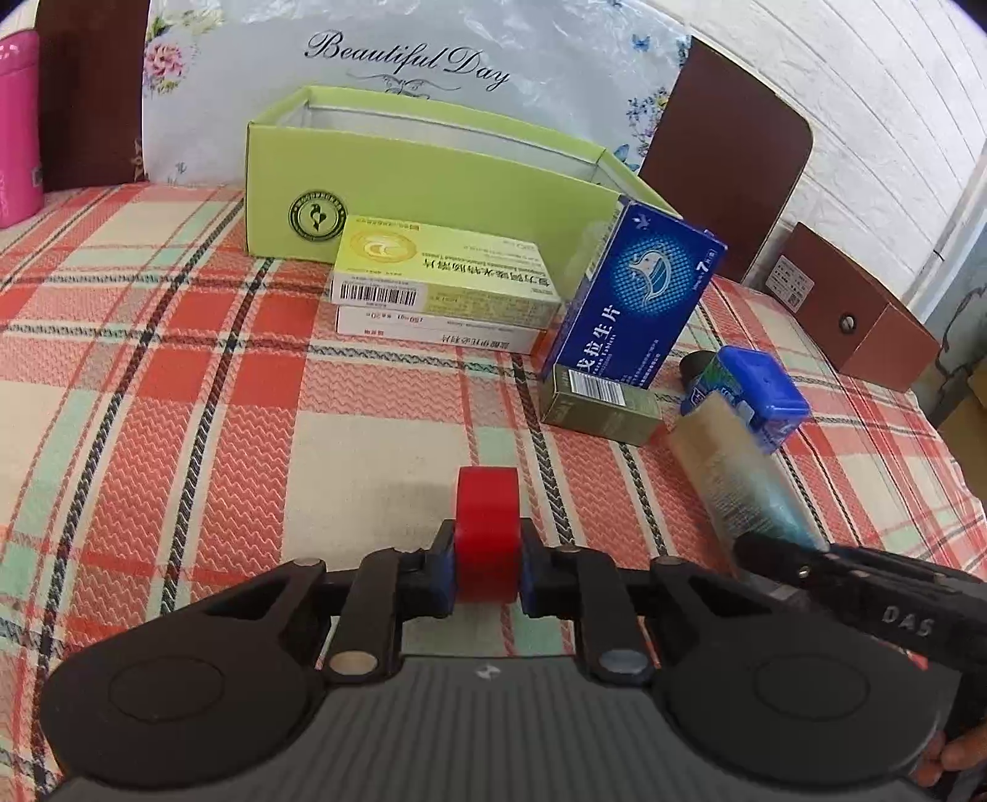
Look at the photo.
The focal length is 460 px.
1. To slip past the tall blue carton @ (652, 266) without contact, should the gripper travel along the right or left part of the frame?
left
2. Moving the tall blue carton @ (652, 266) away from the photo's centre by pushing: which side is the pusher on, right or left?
left
